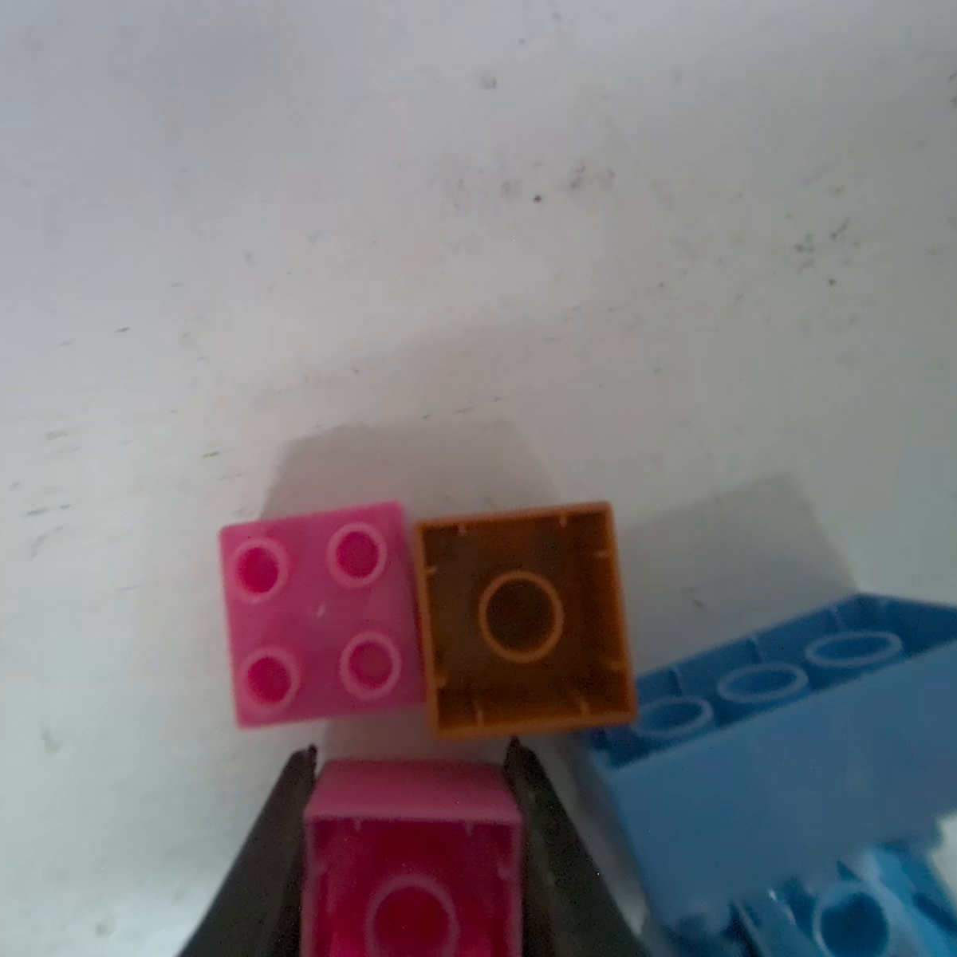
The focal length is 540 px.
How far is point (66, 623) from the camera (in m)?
0.109
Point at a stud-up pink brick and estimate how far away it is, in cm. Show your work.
Position in the image: (315, 573)
Opposite edges: (228, 627), (414, 601)
Apparent size = √((414 - 228)² + (627 - 601)²) = 188 px
Actual size ≈ 3.1 cm
Distance from the camera = focal length × actual size / apparent size = 540 × 3.1 / 188 = 8.9 cm
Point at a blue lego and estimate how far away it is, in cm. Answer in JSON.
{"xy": [805, 746], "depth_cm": 7.5}
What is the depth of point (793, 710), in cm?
7.6
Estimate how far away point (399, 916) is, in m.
0.075
